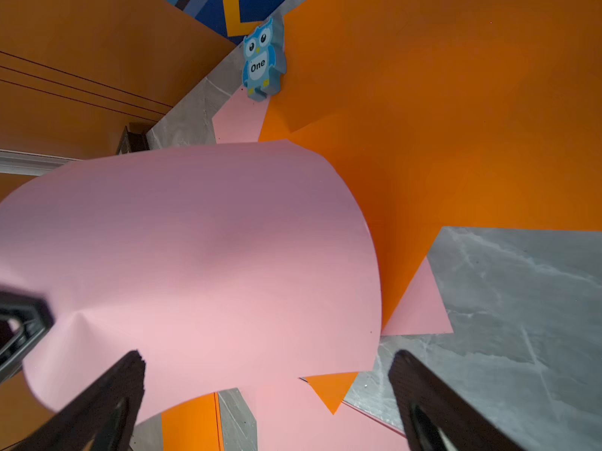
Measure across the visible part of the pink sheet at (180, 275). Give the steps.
Physical span: about 18.0 cm
Opposite edges: (49, 305), (368, 233)
Apparent span = sqrt((368 - 49)^2 + (305 - 233)^2) = 327 px
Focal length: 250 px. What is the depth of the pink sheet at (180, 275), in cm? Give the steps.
Depth = focal length * physical span / apparent span = 250 * 18.0 / 327 = 13.8 cm
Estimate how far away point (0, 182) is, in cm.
62.3
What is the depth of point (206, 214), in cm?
14.7
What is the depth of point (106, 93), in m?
0.443
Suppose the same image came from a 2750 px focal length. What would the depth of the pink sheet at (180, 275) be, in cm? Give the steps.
Depth = focal length * physical span / apparent span = 2750 * 18.0 / 327 = 151.4 cm
